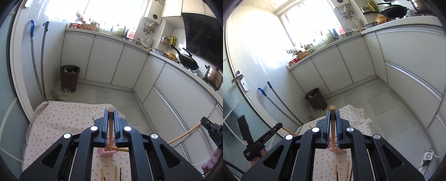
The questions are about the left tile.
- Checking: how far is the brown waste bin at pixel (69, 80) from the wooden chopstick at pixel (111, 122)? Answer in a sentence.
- The distance from the brown waste bin at pixel (69, 80) to the wooden chopstick at pixel (111, 122) is 91.4cm.
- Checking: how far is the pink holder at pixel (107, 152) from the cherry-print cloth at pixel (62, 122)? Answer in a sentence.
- The distance from the pink holder at pixel (107, 152) to the cherry-print cloth at pixel (62, 122) is 29.6cm.
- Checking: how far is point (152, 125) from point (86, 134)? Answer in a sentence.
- The distance from point (152, 125) to point (86, 134) is 103.8cm.
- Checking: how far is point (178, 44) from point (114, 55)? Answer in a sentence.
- The distance from point (178, 44) to point (114, 55) is 122.1cm.
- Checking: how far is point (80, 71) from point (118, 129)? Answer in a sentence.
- The distance from point (80, 71) to point (118, 129) is 118.2cm.
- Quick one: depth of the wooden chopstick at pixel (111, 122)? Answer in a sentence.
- In this image, the depth of the wooden chopstick at pixel (111, 122) is roughly 11.8cm.
